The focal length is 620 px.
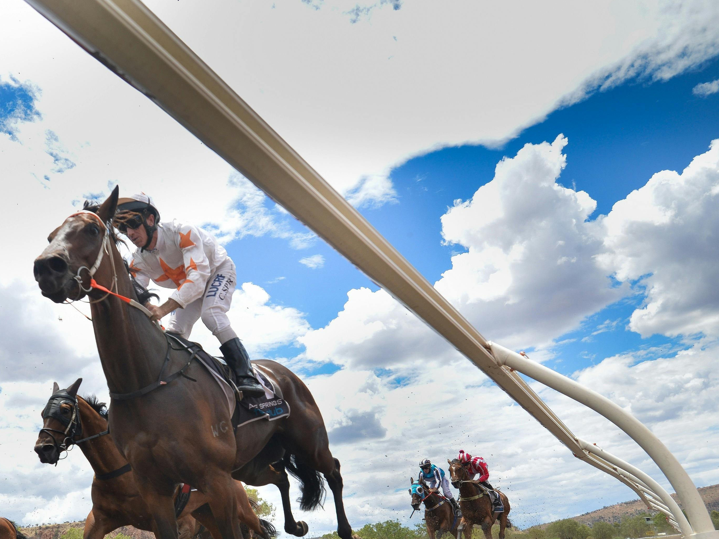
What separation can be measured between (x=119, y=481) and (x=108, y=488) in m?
0.16

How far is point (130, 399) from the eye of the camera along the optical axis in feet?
12.8

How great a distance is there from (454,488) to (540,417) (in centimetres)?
886

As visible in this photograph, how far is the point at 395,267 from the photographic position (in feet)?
9.71

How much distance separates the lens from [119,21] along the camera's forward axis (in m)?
1.58

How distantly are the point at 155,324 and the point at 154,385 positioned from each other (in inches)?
20.7

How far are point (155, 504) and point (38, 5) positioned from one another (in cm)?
335

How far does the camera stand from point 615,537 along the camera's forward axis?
36747 millimetres

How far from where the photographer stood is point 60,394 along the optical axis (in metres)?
7.01

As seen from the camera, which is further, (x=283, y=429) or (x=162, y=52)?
(x=283, y=429)

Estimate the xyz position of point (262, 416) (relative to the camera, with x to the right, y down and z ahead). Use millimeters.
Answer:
(-811, 1219, 5000)

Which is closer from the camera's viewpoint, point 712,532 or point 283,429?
point 712,532

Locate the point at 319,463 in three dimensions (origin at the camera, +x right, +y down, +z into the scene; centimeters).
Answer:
(-40, 193, 600)

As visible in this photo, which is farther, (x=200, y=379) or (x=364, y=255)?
(x=200, y=379)

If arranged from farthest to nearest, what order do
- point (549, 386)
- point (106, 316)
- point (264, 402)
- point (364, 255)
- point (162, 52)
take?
point (264, 402), point (106, 316), point (549, 386), point (364, 255), point (162, 52)

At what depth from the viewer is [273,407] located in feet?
17.1

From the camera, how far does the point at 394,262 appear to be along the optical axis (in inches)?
117

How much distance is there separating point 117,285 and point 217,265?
4.40ft

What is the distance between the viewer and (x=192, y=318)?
208 inches

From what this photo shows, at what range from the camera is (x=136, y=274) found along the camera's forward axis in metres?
4.92

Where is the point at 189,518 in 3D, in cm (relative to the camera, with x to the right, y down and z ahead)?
(-309, 453, 1071)

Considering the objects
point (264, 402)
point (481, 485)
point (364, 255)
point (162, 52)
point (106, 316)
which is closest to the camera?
point (162, 52)

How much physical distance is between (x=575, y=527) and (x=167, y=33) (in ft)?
148
